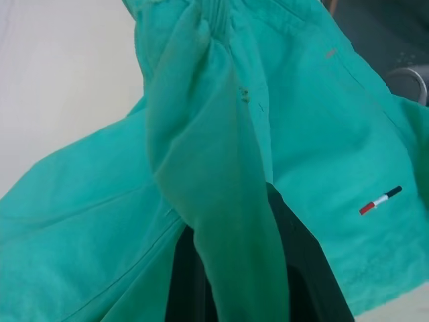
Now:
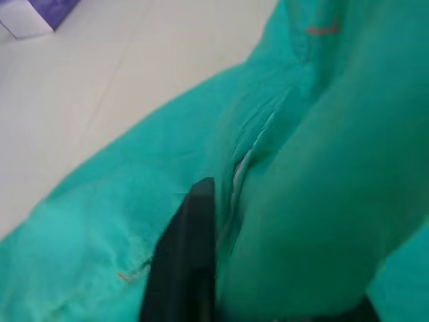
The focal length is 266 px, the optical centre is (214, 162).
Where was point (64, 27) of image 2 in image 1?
out of view
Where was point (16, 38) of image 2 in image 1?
out of view
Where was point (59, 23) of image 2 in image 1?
out of view
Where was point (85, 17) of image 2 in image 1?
out of view
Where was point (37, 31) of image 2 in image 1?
out of view
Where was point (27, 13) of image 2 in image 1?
out of view
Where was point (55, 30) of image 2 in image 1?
out of view
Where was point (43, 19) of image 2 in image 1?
out of view
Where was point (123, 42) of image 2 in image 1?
out of view
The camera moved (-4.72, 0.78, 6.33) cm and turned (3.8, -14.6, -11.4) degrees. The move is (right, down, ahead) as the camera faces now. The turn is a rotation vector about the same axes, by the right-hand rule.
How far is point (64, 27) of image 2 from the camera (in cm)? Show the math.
Match in image 1: out of view, so can't triangulate
Depth ≈ 37.9 cm
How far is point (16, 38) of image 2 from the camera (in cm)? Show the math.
Match in image 1: out of view, so can't triangulate
Depth ≈ 41.5 cm
